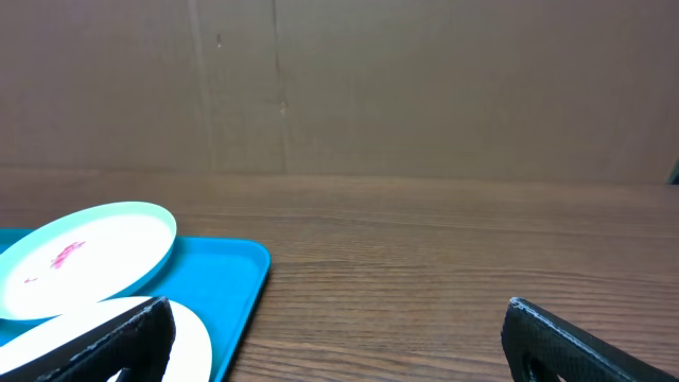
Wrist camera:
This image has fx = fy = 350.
fingertips to the tray at pixel [228, 277]: 31.5 centimeters
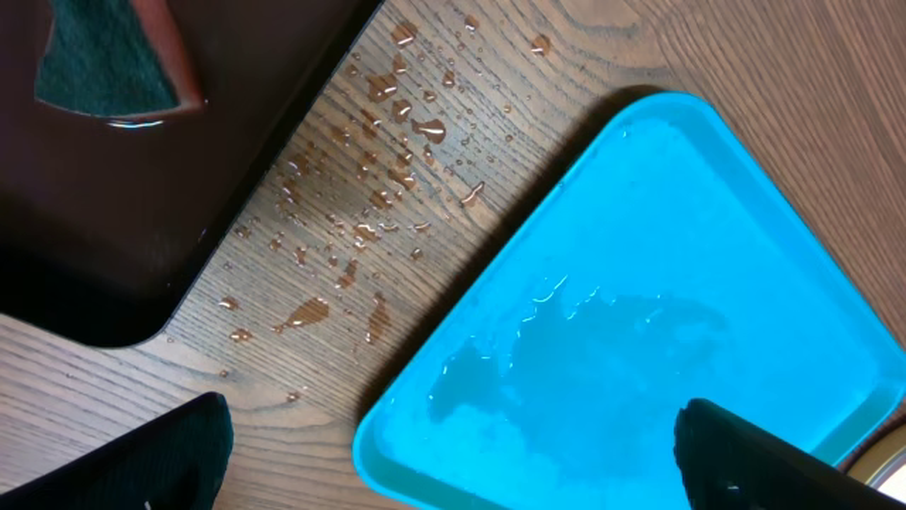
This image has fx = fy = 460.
fingertips to the sponge at pixel [105, 57]: 17.7 centimeters
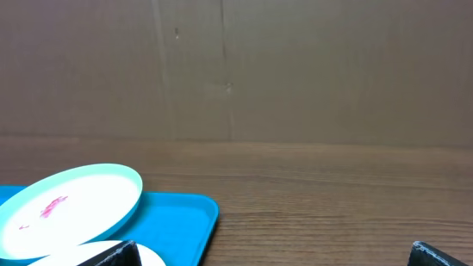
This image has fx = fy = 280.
fingertips to the light blue plate at pixel [72, 207]: 42.5 centimeters
